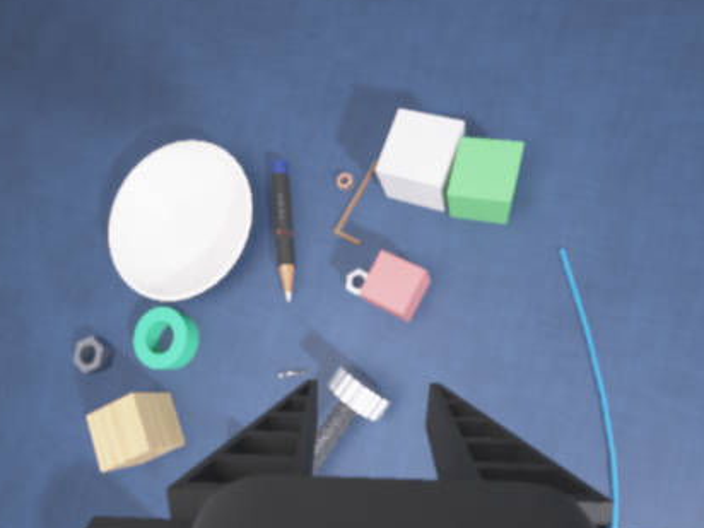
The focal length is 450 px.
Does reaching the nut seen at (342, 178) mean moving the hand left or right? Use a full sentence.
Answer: To reach the nut seen at (342, 178), the hand has to go left.
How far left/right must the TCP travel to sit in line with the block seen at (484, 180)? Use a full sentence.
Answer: The TCP must translate sideways to align with the block seen at (484, 180), by 9.0 cm right.
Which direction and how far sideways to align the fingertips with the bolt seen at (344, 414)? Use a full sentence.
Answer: Centering the tool tip on the bolt seen at (344, 414) calls for a sideways translation of 1.1 cm left.
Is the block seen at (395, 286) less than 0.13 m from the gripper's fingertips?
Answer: No.
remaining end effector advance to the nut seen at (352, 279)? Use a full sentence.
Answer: Moving straight along its axis, the tool tip reaches the level of the nut seen at (352, 279) after 24.3 cm.
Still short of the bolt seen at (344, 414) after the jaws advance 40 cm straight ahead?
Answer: No.
